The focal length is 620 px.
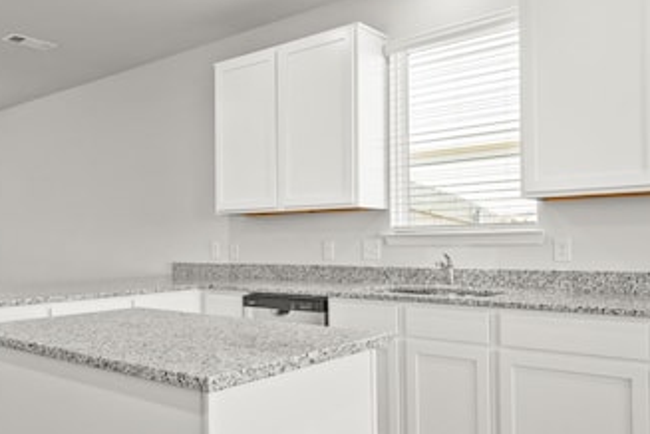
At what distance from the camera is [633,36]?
8.48 feet

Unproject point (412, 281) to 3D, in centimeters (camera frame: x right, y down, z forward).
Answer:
(48, 37, 349)

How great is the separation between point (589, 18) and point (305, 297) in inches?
72.5

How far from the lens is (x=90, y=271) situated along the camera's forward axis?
221 inches

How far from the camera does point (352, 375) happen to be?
5.07 ft

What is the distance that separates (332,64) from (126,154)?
8.17ft

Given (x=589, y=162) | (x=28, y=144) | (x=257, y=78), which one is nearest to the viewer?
(x=589, y=162)

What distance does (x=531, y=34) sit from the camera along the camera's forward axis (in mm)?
2848

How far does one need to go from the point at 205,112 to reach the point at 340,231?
5.18ft

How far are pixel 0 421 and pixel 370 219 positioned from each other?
2424 millimetres

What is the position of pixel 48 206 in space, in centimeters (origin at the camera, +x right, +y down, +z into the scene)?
(-271, -10, 602)

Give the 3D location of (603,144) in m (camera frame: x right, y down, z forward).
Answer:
(1.16, -0.30, 2.66)

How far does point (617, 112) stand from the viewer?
263cm

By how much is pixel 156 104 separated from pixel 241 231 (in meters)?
1.44

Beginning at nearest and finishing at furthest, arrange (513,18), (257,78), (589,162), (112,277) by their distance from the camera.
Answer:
(589,162), (513,18), (257,78), (112,277)

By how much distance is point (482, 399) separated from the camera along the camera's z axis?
8.80 feet

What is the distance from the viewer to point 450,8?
11.3 feet

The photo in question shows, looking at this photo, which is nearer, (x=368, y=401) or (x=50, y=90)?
(x=368, y=401)

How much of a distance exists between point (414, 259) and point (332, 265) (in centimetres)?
58

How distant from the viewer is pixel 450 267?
129 inches

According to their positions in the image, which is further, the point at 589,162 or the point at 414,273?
the point at 414,273

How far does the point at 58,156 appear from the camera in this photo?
5.94m
